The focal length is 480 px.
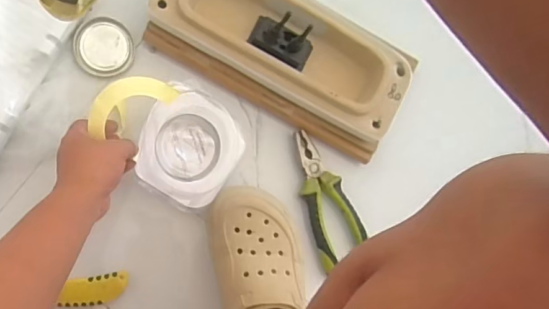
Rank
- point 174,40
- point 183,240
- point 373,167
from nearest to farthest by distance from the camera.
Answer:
point 174,40 → point 373,167 → point 183,240

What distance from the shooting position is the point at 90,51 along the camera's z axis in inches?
23.52

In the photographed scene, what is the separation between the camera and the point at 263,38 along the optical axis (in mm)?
630

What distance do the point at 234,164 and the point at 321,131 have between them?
13.1 centimetres

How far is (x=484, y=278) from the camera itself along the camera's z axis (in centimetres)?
20.0

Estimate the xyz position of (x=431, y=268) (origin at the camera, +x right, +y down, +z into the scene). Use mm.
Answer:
(69, 52, 224)

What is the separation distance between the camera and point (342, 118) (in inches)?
25.67

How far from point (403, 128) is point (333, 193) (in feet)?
0.40

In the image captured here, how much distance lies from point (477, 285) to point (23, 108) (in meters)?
0.54

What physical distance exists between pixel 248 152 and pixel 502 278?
0.47 metres

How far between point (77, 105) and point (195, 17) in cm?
18.4

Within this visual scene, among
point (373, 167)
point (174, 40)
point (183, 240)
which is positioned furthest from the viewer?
point (183, 240)

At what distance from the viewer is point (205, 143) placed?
61.6 centimetres

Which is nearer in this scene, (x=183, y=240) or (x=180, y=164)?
(x=180, y=164)

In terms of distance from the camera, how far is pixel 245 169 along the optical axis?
649 millimetres

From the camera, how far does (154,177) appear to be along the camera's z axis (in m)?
0.57

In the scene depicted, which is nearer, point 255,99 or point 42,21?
point 42,21

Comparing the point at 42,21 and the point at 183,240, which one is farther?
the point at 183,240

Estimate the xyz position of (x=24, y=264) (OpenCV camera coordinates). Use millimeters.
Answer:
(-179, 77, 311)

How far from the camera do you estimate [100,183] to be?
430 mm

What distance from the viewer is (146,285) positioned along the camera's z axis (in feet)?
3.62

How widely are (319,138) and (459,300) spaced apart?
48.2 centimetres

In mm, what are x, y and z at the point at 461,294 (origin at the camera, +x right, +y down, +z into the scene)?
(75, 58, 205)
